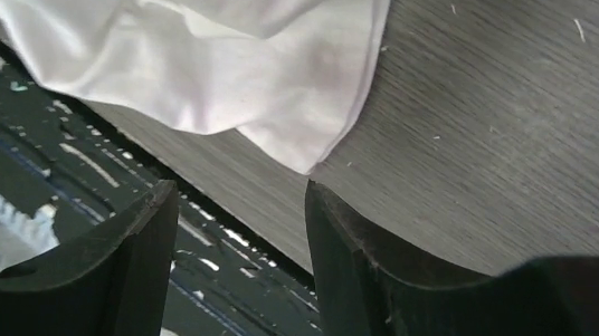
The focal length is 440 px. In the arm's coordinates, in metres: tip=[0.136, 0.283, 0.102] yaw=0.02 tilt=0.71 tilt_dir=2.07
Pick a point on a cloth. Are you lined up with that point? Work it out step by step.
Cloth: pixel (211, 0)
Where the gripper would land, going straight down: (303, 135)
Gap right in the picture ~ -0.012 m
Gap up in the picture ~ 0.063 m
Picture right, in the arm's axes = (cos(yaw), sin(yaw)) = (cos(0.02), sin(0.02)) = (1.000, 0.020)
Picture up, in the arm's axes = (-sin(yaw), cos(yaw)) = (-0.020, 1.000)
Move = gap right * picture right + gap up * picture up = -0.012 * (1.000, 0.020) + 0.063 * (-0.020, 1.000) = (-0.013, 0.063) m
Goal = tip + move = (0.136, 0.283) + (-0.013, 0.063) = (0.123, 0.346) m
Length of the move = sqrt((-0.013)**2 + 0.063**2) = 0.064 m
Lined up (within 0.02 m)? 0.064 >= 0.02, so no
